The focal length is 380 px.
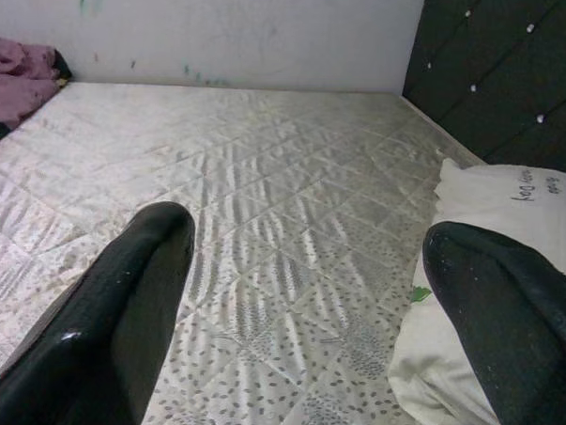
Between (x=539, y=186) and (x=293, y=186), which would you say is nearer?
(x=539, y=186)

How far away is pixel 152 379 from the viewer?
3.24 inches

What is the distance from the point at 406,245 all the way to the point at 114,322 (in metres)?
0.712

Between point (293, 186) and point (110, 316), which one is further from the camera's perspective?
point (293, 186)

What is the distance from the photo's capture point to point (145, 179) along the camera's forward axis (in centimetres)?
83.5

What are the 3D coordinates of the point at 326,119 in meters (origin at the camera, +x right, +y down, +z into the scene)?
(0.136, -0.290, 1.194)

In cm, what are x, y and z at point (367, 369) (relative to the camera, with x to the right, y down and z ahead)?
(11.1, 20.5, 50.1)

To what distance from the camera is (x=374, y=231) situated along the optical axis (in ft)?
2.458

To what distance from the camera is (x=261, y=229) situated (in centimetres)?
72.3

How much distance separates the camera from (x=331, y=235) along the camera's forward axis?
728 millimetres

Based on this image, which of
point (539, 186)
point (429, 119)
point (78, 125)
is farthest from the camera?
point (429, 119)

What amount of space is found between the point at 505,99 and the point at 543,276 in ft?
3.522

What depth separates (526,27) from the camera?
888mm

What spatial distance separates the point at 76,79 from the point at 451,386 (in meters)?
1.417

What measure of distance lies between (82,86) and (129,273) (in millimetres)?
1404

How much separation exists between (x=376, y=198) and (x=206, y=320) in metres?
0.478

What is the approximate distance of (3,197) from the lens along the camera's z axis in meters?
0.745

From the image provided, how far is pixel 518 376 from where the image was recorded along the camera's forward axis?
2.71 inches

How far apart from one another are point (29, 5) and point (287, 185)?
1030 millimetres

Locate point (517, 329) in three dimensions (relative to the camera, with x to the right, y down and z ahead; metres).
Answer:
(0.043, 0.021, 0.068)

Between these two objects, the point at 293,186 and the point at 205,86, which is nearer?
the point at 293,186

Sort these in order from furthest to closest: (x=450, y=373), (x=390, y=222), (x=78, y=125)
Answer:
(x=78, y=125) → (x=390, y=222) → (x=450, y=373)

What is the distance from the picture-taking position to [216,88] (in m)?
1.340
